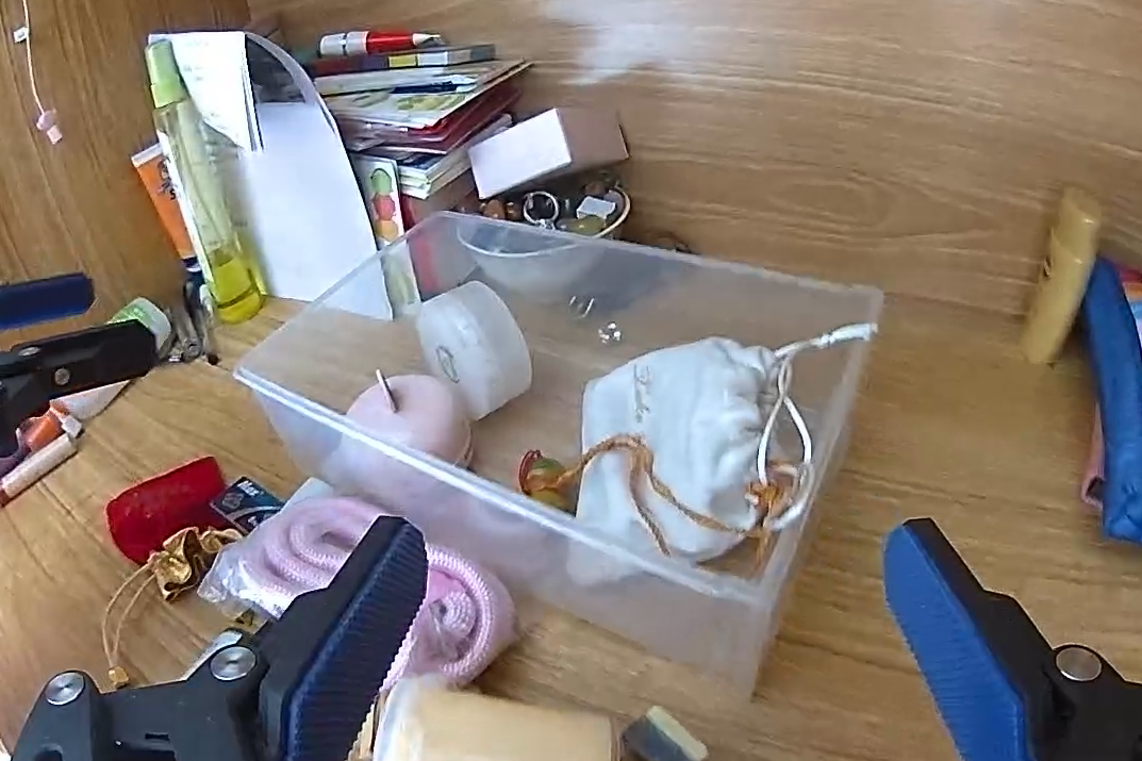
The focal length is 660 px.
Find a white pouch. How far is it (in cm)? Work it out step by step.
Position in the image: (682, 473)
Opposite edges: (718, 338), (737, 545)
Span in the image = √((737 − 718)² + (545 − 338)²) = 208 px
Physical span ≈ 8.2 cm
Depth = focal length × physical span / span in the image = 660 × 8.2 / 208 = 26.0 cm
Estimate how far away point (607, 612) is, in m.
0.23
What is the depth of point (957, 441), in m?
0.31
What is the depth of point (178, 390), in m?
0.37
